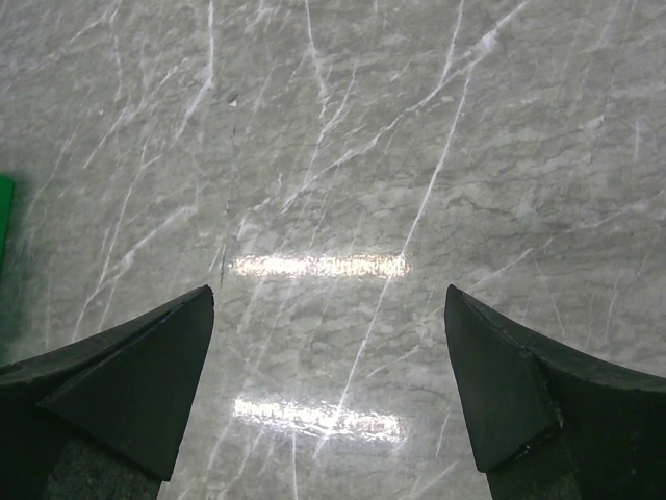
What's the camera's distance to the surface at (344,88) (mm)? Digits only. 357
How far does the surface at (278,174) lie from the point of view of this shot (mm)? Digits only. 365
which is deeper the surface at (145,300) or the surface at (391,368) surface at (145,300)
